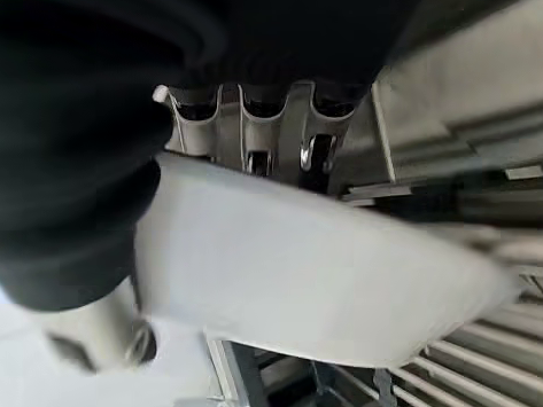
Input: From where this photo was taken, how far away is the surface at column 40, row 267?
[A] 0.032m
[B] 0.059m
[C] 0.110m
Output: [B] 0.059m
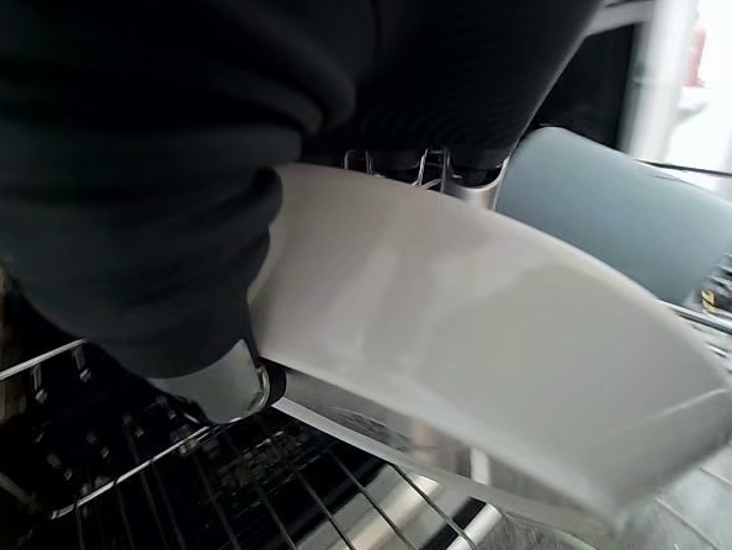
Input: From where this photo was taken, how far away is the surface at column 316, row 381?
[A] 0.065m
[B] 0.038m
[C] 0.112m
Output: [C] 0.112m
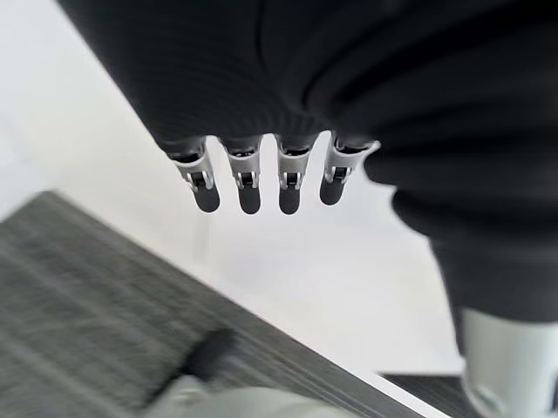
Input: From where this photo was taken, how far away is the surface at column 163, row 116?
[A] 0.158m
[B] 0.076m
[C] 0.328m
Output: [B] 0.076m
